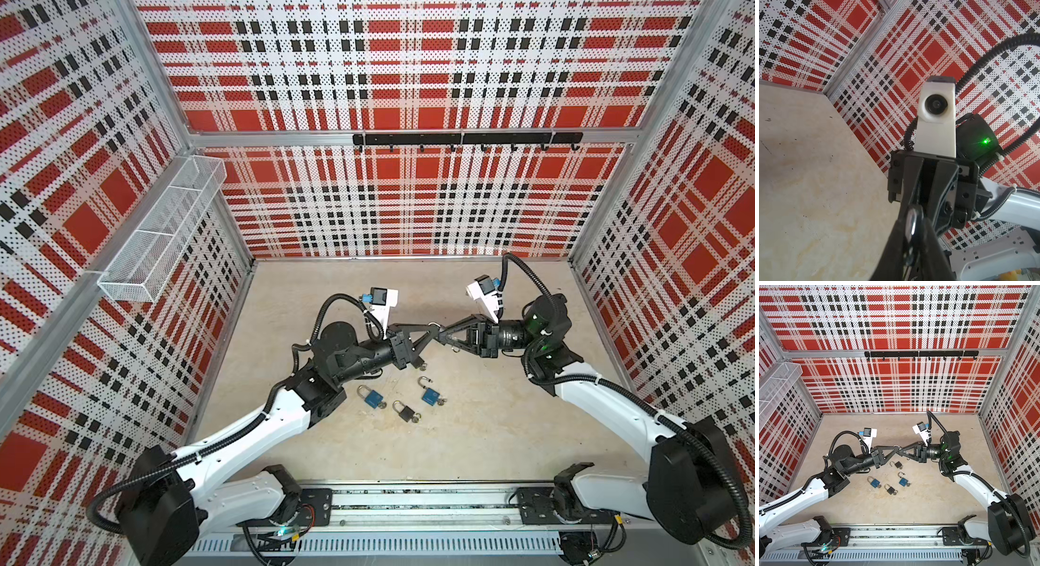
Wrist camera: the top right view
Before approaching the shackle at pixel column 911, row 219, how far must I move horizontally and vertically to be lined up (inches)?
Correction is 0.0 inches to the right and 0.6 inches up.

